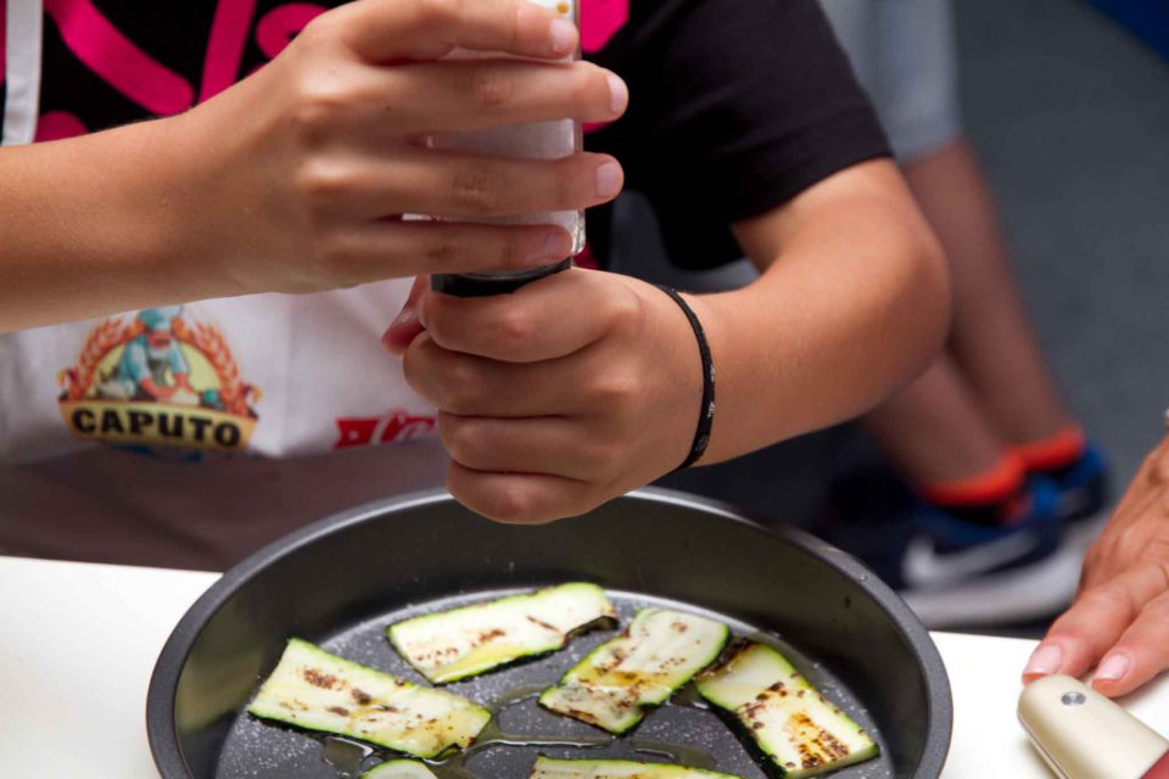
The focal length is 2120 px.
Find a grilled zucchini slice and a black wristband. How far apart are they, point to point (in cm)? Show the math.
Grilled zucchini slice: pixel (364, 705), depth ≈ 82.3 cm
Black wristband: pixel (706, 384), depth ≈ 84.0 cm
Offset across the image ≈ 18.3 cm
Depth offset = 84.0 − 82.3 = 1.7 cm
Straight-line distance = √(offset across the image² + depth offset²) = √(18.3² + 1.7²) = 18.4 cm
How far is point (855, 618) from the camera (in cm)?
82.7
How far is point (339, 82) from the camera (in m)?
0.690
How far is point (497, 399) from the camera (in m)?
0.774
